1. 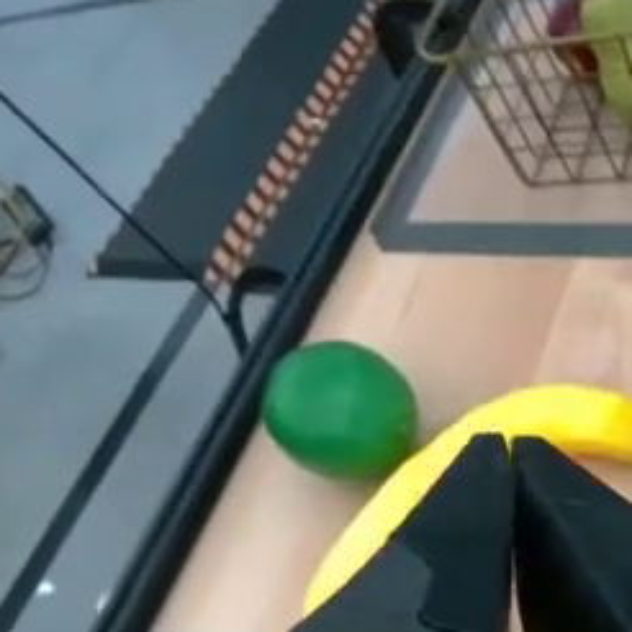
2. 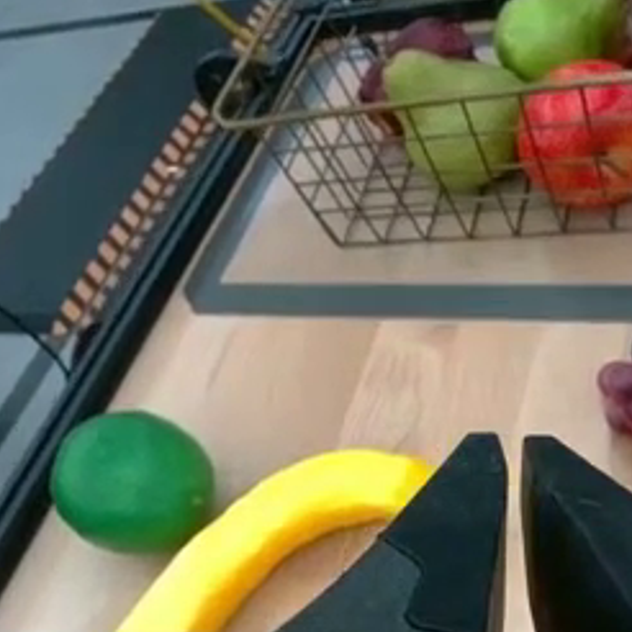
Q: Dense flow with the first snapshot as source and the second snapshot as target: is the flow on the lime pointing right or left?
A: Left
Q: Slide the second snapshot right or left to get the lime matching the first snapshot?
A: Right
